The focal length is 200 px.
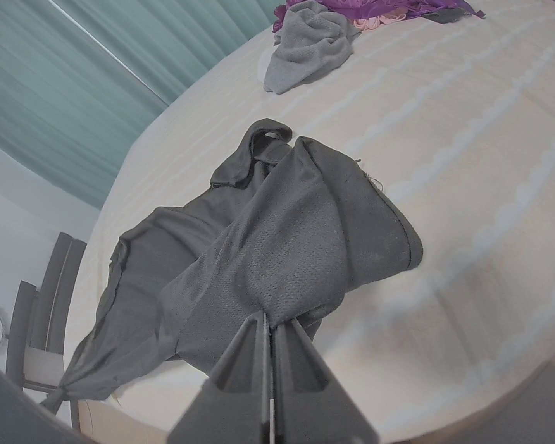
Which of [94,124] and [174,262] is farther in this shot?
[94,124]

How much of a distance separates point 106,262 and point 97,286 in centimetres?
7.5

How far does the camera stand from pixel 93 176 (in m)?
1.543

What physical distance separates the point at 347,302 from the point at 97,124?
81.64 inches

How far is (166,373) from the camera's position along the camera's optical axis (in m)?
0.196

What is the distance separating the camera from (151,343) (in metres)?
0.204

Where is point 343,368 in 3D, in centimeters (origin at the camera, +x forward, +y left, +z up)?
(12.7, -5.0, -10.8)

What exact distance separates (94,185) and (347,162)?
2.506m

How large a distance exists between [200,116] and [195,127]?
0.053m

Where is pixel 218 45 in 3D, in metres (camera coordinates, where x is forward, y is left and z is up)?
(1.055, 0.398, 1.217)

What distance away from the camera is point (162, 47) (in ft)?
3.116

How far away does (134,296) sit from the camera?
11.12 inches

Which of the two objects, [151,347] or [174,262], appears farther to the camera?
[174,262]

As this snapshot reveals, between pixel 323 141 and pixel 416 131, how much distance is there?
10.6 cm

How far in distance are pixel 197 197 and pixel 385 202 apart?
26.2 cm

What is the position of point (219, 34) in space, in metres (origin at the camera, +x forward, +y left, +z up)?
(0.997, 0.378, 1.269)

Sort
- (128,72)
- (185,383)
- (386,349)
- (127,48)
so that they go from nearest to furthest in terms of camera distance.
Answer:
(386,349) → (185,383) → (127,48) → (128,72)

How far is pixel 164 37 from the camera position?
90.2cm

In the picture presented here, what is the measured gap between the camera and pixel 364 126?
0.682 feet

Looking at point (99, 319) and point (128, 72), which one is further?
point (128, 72)

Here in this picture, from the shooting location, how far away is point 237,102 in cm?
41.9

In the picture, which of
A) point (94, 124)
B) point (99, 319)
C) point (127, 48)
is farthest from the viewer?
point (94, 124)

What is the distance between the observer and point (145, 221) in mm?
354
